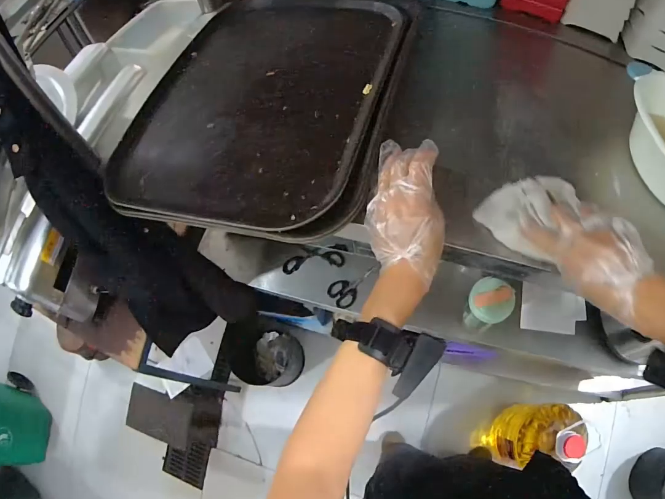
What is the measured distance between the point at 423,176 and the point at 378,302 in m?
0.133

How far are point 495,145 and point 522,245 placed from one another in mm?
150

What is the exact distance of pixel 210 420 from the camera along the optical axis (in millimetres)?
1233

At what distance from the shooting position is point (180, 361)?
1.199m

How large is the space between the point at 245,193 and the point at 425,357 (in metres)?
0.269

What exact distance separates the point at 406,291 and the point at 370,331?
2.08 inches

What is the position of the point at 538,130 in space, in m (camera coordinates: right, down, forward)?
(0.270, -0.169, 0.440)

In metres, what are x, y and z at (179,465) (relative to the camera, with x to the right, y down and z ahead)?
(-0.642, 0.812, 1.225)

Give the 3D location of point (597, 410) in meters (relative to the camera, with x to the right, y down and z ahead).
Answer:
(1.044, 0.641, 1.138)

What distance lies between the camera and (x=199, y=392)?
47.45 inches

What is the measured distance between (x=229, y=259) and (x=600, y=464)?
4.771 ft

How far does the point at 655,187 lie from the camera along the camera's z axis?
0.368 meters

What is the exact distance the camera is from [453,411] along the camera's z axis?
3.730 ft

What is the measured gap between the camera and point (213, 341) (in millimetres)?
1180

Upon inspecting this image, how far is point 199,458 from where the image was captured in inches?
47.97

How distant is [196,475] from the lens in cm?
122.2

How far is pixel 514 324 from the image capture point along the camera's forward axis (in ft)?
2.543
